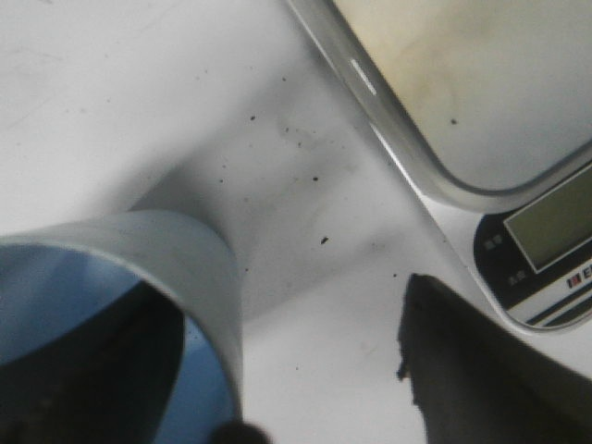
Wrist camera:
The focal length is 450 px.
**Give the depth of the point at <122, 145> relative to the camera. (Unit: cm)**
About 16.0 centimeters.

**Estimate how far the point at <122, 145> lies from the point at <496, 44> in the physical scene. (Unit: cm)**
About 12.2 centimeters.

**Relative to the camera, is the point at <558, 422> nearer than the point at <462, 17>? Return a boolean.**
True

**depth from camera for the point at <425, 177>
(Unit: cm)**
About 12.8 centimeters.

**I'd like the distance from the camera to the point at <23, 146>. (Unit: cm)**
About 16.0 centimeters.

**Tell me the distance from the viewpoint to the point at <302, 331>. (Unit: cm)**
About 17.0 centimeters.

